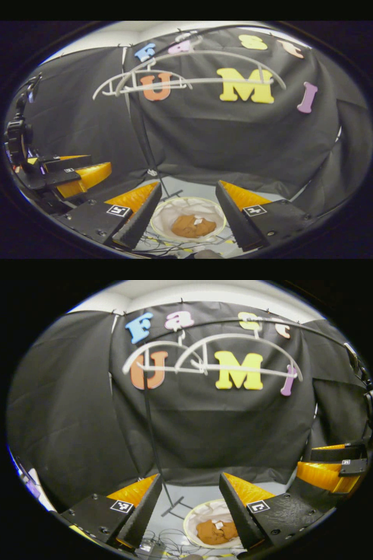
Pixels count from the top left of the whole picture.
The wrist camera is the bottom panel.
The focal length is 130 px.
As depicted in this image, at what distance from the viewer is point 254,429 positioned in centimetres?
78.0

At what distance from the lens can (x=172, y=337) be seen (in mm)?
653

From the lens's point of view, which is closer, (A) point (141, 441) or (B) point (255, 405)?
(B) point (255, 405)

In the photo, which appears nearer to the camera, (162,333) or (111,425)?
(162,333)

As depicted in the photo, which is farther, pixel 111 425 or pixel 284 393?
pixel 111 425

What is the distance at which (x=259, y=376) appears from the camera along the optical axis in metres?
0.655

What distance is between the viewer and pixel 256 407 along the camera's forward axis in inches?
28.50

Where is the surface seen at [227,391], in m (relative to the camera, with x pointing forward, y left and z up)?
(0.731, -0.253, 0.203)

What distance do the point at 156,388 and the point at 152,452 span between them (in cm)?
61.1

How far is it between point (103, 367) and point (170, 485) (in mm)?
1330

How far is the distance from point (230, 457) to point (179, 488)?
0.624m

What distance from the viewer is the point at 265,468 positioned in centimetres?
87.0

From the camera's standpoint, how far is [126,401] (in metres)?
0.867

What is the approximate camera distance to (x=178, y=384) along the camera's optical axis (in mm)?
757

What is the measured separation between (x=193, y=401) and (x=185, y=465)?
2.033ft

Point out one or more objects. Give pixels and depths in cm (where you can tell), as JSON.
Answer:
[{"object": "pale floor", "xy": [197, 493], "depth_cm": 97.9}, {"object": "laundry hamper", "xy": [193, 518]}, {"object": "clothes", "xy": [216, 532]}, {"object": "black rack pole", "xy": [150, 427]}]

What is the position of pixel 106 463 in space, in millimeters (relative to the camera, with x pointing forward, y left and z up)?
(765, 622, -371)

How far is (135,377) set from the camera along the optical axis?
79.2cm
